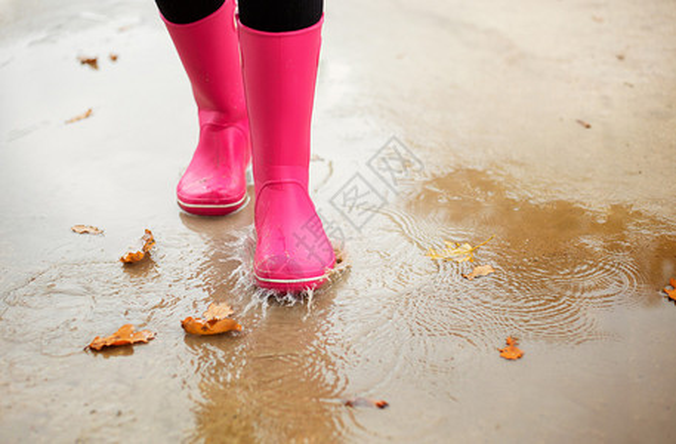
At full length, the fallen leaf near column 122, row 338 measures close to 0.09 m.
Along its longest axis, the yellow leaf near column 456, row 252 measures 0.10 m.
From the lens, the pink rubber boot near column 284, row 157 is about 1.24 m away.
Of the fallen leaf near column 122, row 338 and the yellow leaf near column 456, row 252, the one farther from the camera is the yellow leaf.
